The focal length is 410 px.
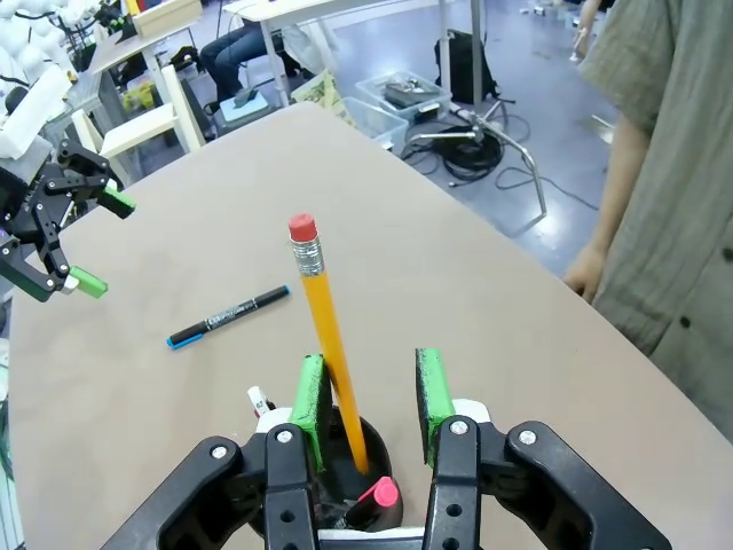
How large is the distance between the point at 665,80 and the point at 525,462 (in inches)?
18.12

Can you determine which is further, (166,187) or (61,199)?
(166,187)

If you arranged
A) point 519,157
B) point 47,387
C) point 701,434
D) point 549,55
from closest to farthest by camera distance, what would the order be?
point 701,434, point 47,387, point 519,157, point 549,55

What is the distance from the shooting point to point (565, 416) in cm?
28.3

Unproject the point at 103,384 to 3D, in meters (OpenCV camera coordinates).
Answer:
(-0.268, 0.102, 0.355)

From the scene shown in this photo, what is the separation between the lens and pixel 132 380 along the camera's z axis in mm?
354

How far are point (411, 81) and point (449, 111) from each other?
306 millimetres

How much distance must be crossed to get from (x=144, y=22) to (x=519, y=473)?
7.009 feet

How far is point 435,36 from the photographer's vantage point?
3095 mm

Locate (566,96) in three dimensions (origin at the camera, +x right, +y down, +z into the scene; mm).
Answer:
(1280, -1203, 2272)

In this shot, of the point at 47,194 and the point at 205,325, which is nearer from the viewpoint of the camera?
the point at 47,194

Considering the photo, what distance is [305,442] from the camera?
0.094 metres

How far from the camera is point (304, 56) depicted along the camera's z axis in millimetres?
2313

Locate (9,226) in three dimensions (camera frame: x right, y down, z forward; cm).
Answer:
(-27.8, -4.5, 23.4)

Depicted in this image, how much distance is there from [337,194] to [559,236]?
1.313m

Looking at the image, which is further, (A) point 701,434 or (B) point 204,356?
(B) point 204,356

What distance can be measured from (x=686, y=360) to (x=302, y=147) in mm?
570

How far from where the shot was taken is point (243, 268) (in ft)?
1.404

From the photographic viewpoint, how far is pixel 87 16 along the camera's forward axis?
1359 mm

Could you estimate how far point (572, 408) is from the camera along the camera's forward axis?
286 mm

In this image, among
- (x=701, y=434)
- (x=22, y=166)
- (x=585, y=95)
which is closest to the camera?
(x=22, y=166)

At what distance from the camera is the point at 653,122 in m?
0.369

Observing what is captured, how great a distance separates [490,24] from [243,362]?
4.084 metres
